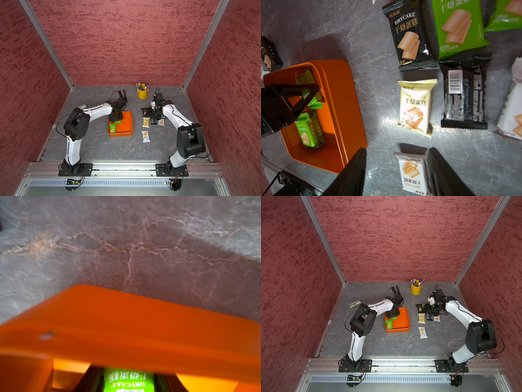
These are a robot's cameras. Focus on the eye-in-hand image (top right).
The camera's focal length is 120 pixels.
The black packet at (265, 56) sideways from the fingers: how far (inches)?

It comes to 13.1 inches to the left.

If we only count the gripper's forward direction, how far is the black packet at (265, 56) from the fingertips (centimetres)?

Roughly 23.7 centimetres.

